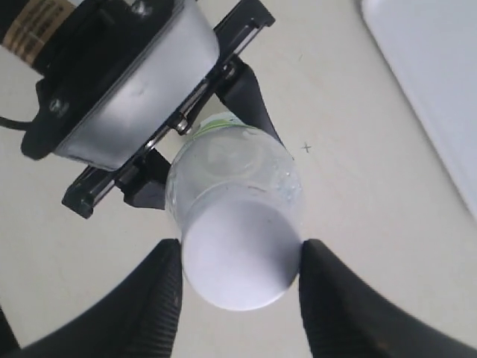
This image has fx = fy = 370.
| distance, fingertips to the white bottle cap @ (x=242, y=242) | 0.009 m |
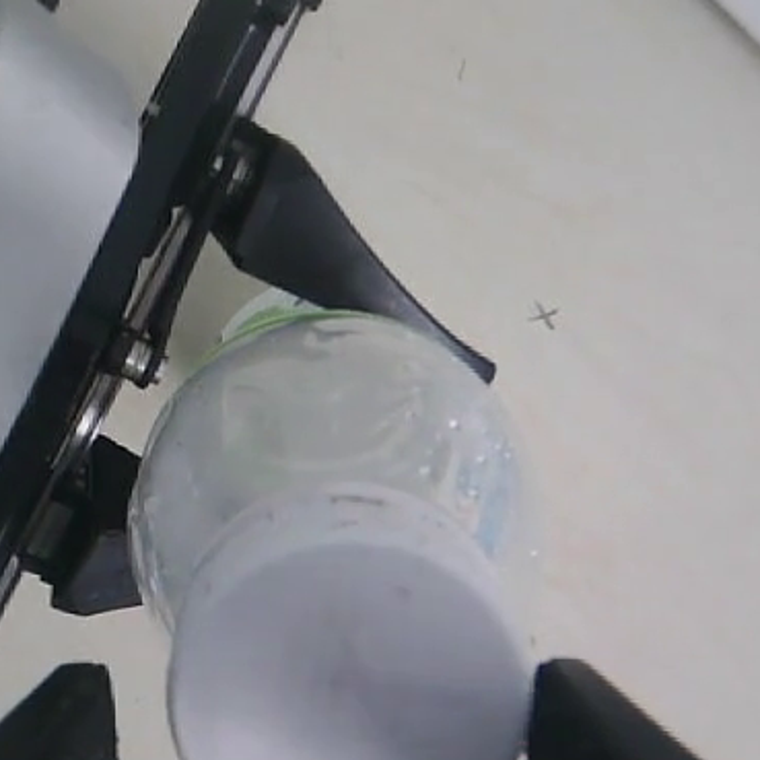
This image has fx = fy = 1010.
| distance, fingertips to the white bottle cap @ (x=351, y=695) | 0.015 m |
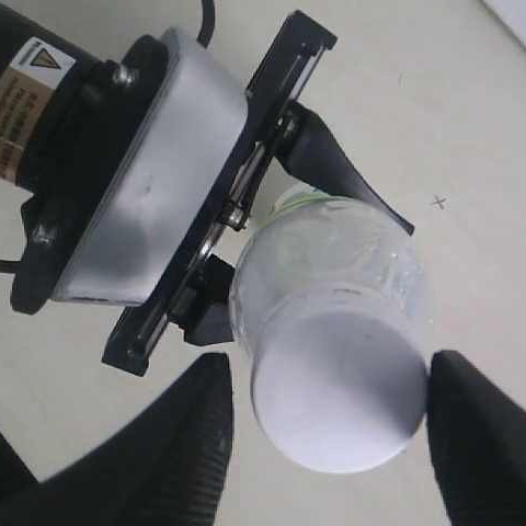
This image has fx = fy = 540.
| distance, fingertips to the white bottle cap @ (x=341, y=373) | 0.006 m |
